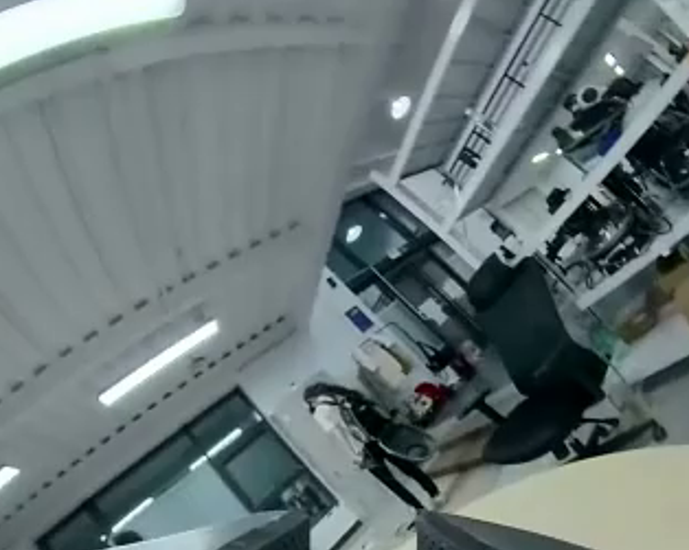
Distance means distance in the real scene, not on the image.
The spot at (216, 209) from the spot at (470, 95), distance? I get 6.3 feet.
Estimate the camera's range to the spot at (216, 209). Roughly 8.4 feet from the viewpoint.
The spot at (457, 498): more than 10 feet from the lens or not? no
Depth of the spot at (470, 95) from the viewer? It's about 6.1 feet away.
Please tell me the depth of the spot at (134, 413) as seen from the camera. The spot at (134, 413) sits about 11.3 feet away.
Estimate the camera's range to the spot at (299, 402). Looks like 12.5 feet.
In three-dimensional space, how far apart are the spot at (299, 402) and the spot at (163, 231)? About 8.2 feet.
